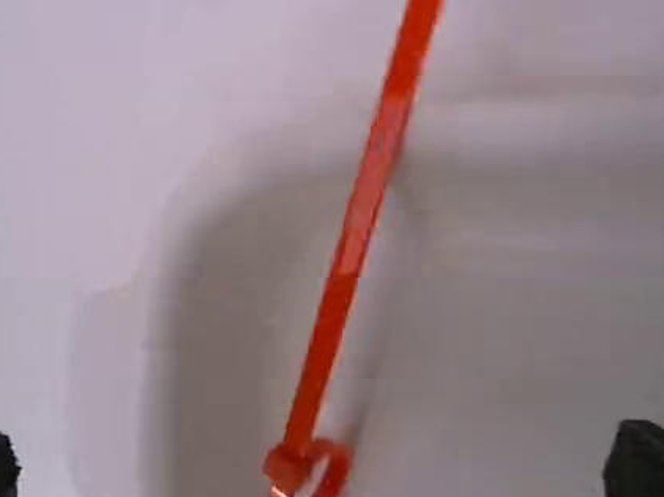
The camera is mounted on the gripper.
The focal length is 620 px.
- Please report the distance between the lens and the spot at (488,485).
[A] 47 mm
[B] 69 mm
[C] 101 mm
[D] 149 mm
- D
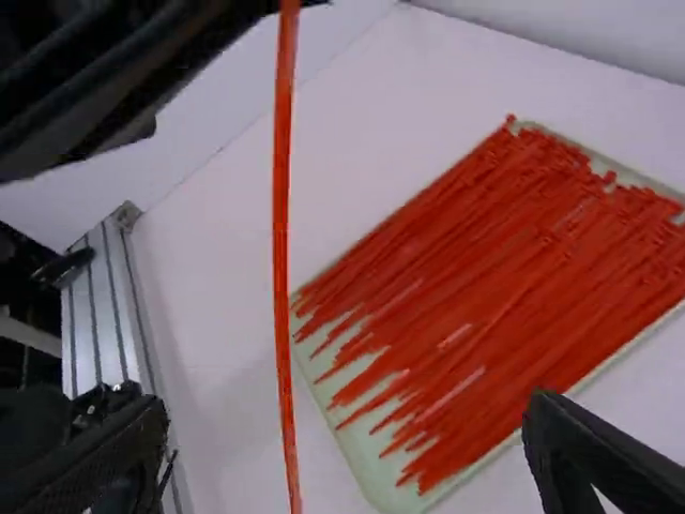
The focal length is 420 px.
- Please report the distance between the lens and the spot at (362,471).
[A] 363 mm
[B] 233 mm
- A
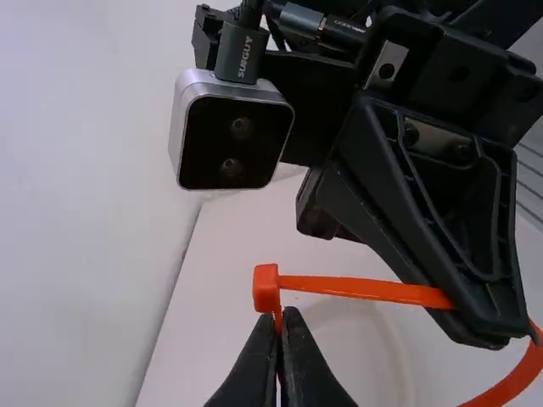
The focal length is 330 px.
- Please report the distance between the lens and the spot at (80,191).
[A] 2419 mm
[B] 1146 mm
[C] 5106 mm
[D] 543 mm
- D
